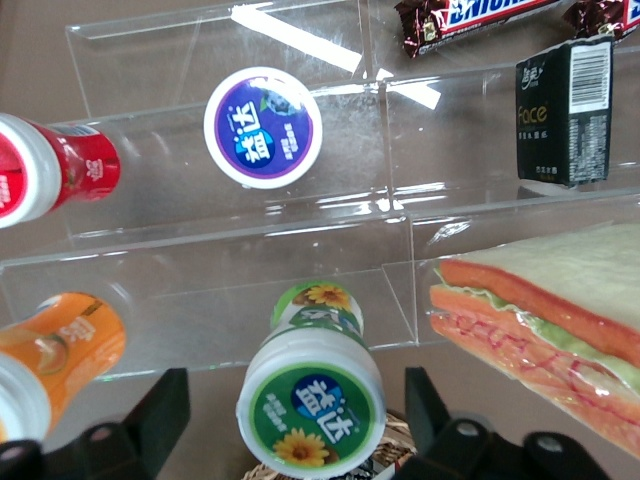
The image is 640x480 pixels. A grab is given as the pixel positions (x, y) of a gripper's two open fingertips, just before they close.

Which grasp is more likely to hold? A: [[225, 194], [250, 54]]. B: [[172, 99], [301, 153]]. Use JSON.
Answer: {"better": "A", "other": "finger_hits_object"}

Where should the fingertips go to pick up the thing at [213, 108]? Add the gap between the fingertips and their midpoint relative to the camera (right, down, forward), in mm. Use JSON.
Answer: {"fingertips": [[246, 199], [299, 63]], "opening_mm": 77, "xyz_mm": [-28, -57, 206]}

